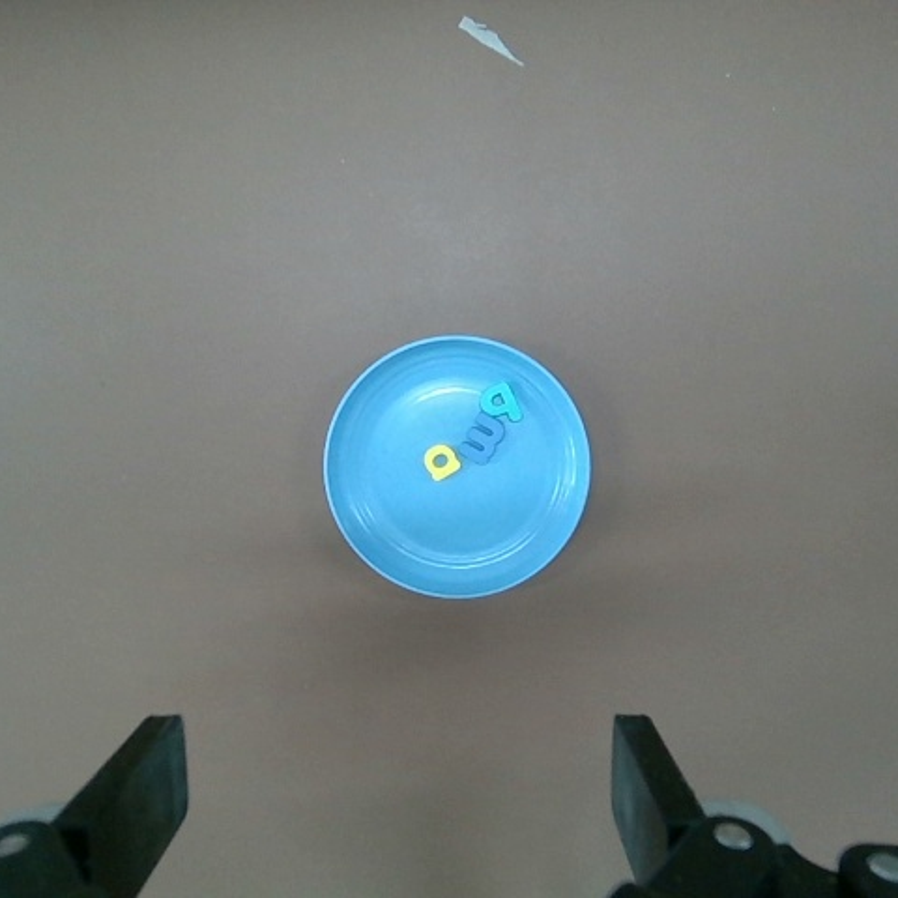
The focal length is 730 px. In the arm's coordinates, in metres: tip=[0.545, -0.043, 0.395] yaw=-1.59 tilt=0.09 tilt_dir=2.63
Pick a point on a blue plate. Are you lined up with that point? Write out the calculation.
Blue plate: pixel (455, 444)
Where the gripper would land: (455, 453)
Error right in the picture ≈ 0.001 m
Error up in the picture ≈ 0.007 m
Picture right, in the arm's axes = (cos(yaw), sin(yaw)) = (cos(-1.59), sin(-1.59)) = (-0.019, -1.000)
Picture up, in the arm's axes = (-sin(yaw), cos(yaw)) = (1.000, -0.019)
Move = error right * picture right + error up * picture up = 0.001 * (-0.019, -1.000) + 0.007 * (1.000, -0.019) = (0.007, -0.001) m
New position = tip + move = (0.545, -0.043) + (0.007, -0.001) = (0.552, -0.044) m
Length of the move = sqrt(0.007^2 + (-0.001)^2) = 0.007 m
Lined up (within 0.02 m)? 0.007 < 0.02, so yes
